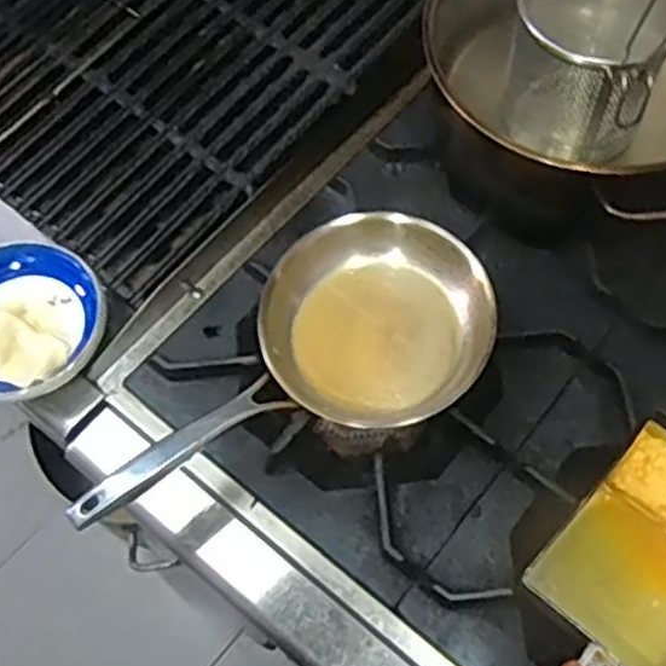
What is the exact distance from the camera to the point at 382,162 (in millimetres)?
830

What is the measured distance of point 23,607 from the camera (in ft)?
5.16

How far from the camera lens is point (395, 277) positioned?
740 millimetres

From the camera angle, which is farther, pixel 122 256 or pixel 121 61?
pixel 121 61

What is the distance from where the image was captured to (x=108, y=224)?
2.732 feet

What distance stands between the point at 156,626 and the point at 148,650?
4.6 centimetres

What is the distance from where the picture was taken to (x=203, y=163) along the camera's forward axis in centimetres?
83.9

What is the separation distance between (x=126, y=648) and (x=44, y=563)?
0.725ft

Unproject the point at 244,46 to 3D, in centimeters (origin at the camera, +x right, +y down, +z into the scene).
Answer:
(-9.0, -30.4, 89.4)

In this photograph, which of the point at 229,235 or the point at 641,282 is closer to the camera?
the point at 641,282

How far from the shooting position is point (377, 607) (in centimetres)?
65.1

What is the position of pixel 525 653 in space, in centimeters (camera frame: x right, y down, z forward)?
(15.1, 24.9, 62.6)

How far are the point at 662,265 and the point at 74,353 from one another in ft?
1.76

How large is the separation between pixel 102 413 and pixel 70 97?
1.145 ft

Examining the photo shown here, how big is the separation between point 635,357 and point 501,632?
26.9cm

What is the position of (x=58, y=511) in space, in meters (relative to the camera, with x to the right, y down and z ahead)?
(-0.512, 0.340, 1.614)

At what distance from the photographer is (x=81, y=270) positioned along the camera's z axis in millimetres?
750

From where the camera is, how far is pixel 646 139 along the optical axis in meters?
0.79

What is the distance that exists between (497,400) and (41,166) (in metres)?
0.52

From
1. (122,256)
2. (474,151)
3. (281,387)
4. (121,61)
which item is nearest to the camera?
(281,387)

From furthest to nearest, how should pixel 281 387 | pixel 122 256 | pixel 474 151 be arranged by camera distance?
pixel 122 256 → pixel 474 151 → pixel 281 387

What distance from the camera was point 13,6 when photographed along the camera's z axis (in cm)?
94.2
